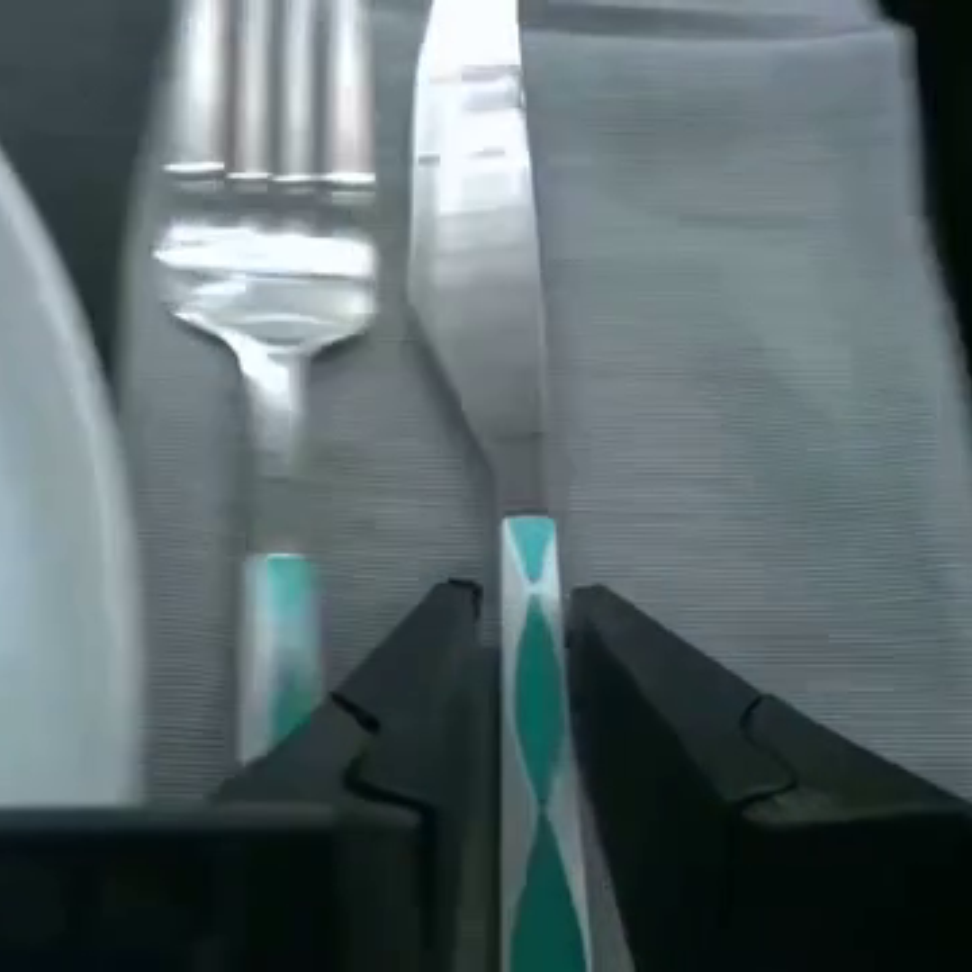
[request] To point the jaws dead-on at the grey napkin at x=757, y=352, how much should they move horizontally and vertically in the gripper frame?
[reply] right 1.4 inches, then up 1.1 inches
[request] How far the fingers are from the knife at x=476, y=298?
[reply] 1.8 inches
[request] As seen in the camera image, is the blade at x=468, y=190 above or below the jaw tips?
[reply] above
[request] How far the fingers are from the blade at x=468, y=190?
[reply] 2.5 inches
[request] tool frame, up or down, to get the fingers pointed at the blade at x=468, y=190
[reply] up
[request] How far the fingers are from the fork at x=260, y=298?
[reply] 2.3 inches
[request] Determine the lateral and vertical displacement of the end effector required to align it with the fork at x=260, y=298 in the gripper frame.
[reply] left 1.5 inches, then up 1.5 inches
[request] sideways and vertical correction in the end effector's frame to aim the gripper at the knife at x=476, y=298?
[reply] left 0.3 inches, then up 1.5 inches
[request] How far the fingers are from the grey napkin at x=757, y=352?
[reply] 2.2 inches
